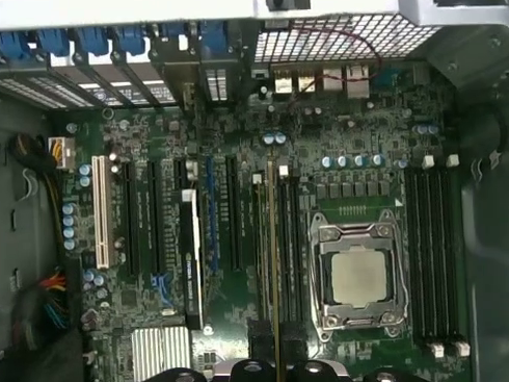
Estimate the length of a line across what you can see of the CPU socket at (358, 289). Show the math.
Real size ≈ 8.3 cm
Endpoints: (354, 224), (361, 328)
Size in the image = √((361 - 354)² + (328 - 224)²) = 104 px
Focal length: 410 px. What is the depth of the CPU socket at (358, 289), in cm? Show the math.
Depth = focal length · real size / size in the image = 410 · 8.3 / 104 = 32.7 cm
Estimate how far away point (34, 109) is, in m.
0.302
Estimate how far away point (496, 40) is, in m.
0.222
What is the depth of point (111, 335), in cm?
32.4
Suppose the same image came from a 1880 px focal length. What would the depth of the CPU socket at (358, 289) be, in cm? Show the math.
Depth = focal length · real size / size in the image = 1880 · 8.3 / 104 = 150.0 cm
